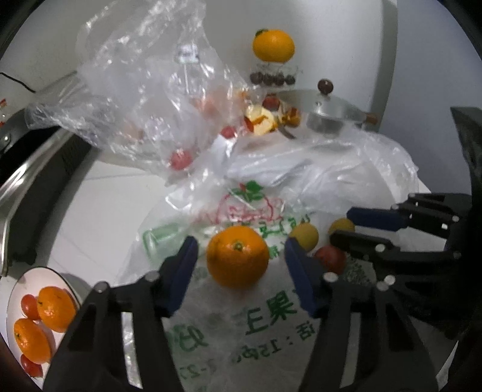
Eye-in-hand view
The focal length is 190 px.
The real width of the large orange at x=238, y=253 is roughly 0.042 m.
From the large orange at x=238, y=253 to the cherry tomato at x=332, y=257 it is 0.073 m.
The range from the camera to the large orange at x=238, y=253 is 0.111 m.
